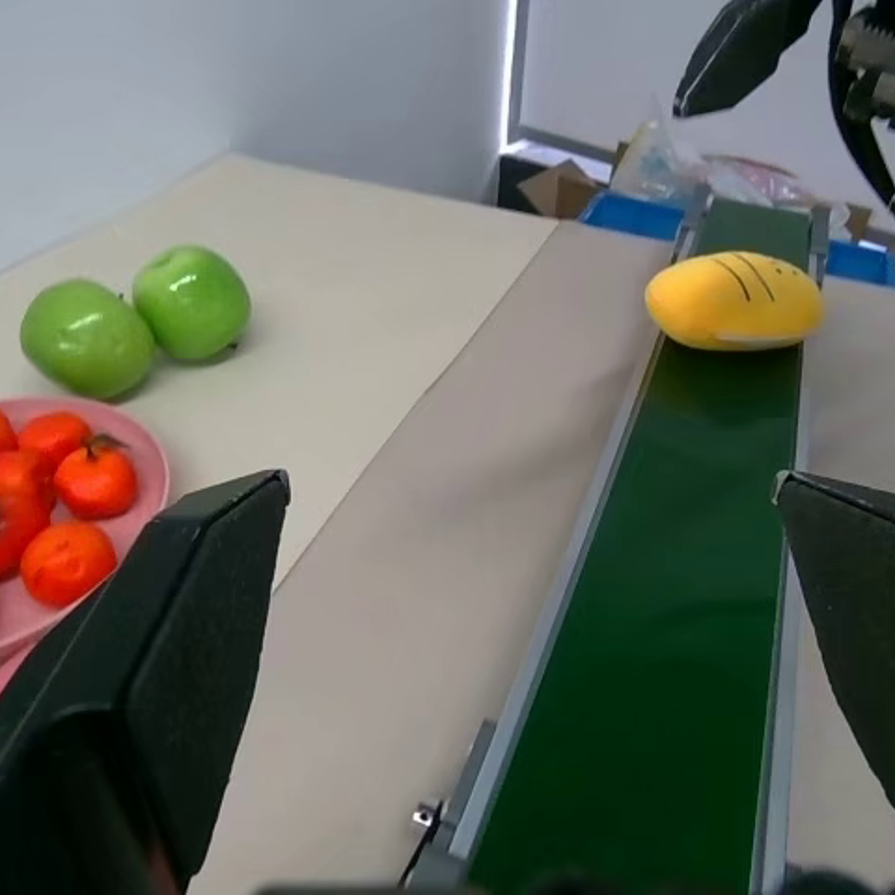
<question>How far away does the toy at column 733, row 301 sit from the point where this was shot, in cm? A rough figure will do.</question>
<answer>40 cm</answer>
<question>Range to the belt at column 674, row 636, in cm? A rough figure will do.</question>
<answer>27 cm</answer>
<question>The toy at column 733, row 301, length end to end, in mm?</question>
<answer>102 mm</answer>
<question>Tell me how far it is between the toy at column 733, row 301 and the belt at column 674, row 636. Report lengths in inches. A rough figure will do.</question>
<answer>8 in</answer>
